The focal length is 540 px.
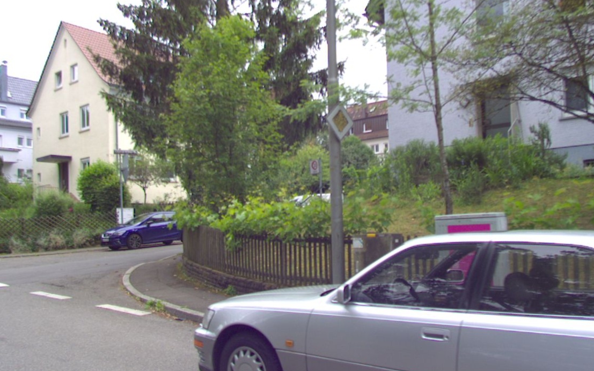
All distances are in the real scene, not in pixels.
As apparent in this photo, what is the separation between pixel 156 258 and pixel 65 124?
61.2ft

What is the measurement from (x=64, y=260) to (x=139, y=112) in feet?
18.6

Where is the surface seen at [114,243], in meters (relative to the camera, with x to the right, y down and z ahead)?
(-7.13, 2.20, 20.58)

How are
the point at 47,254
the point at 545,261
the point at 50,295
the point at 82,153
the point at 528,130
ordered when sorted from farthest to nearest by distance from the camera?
1. the point at 82,153
2. the point at 47,254
3. the point at 528,130
4. the point at 50,295
5. the point at 545,261

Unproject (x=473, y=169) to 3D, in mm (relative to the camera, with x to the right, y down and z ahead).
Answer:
(4369, -367, 13426)

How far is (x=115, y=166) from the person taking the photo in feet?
86.5

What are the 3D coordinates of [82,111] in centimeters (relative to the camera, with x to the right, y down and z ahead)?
(-1249, -417, 3115)

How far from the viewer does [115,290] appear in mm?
10944

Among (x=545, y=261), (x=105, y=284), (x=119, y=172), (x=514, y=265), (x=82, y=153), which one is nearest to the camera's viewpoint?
(x=514, y=265)

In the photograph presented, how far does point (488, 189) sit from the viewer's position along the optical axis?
41.0 ft

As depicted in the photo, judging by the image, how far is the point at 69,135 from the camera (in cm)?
3137

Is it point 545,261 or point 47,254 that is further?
point 47,254

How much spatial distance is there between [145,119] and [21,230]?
10.1 m

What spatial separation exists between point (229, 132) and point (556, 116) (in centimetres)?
965

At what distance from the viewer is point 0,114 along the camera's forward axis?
1835 inches

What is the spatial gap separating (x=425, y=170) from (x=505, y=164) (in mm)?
2619

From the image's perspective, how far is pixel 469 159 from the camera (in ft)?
44.7

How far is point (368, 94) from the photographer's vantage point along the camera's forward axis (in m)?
7.59

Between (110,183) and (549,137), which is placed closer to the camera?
(549,137)

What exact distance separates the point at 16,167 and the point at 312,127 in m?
39.7

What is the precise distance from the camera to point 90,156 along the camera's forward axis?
29.8 m

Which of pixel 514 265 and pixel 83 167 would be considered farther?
pixel 83 167

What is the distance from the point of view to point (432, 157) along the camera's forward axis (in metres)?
16.3
